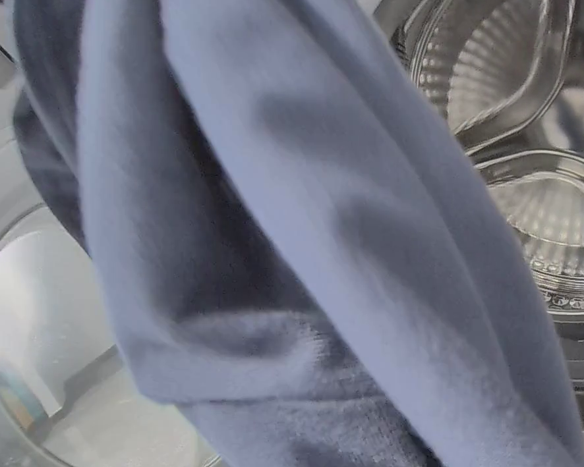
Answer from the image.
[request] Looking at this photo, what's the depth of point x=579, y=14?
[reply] 28.1 cm
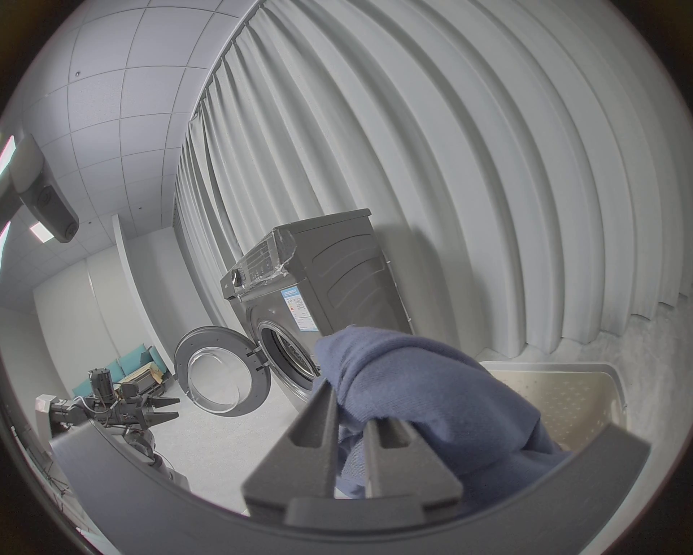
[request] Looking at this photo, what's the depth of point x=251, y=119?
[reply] 99.3 cm
